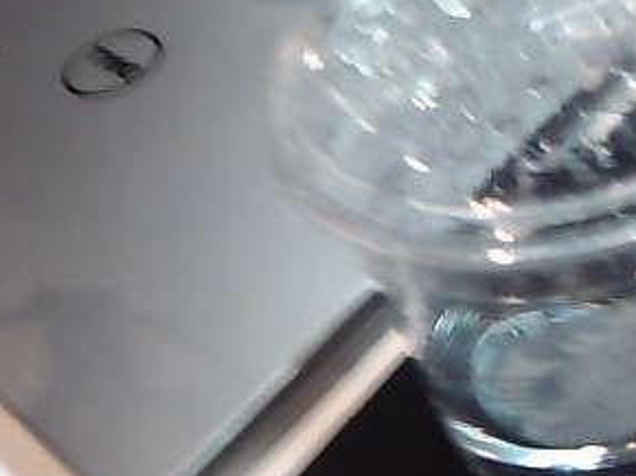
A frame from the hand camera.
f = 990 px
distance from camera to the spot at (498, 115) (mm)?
168 mm.

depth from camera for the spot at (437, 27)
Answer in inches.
7.3 in.

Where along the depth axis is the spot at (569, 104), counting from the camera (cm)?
16.5 cm.

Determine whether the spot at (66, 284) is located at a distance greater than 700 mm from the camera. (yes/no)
No.

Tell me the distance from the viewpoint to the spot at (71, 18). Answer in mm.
411 mm.

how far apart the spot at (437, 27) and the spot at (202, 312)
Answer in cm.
12.6 cm.

